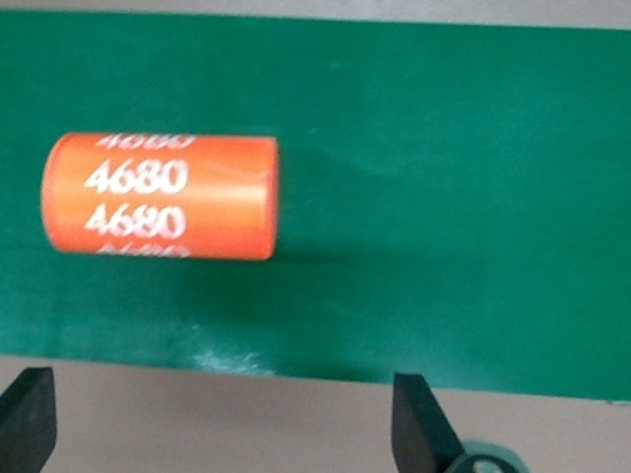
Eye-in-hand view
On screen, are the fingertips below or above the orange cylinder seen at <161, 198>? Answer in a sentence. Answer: The fingertips appear below the orange cylinder seen at <161, 198> in the camera image.
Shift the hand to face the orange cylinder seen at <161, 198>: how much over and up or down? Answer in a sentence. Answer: Relative to where the gripper currently aims, the orange cylinder seen at <161, 198> lies 0.8 cm to the left and 6.3 cm up.
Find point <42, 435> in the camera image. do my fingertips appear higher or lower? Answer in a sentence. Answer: In the camera image, the fingertips appear higher than point <42, 435>.
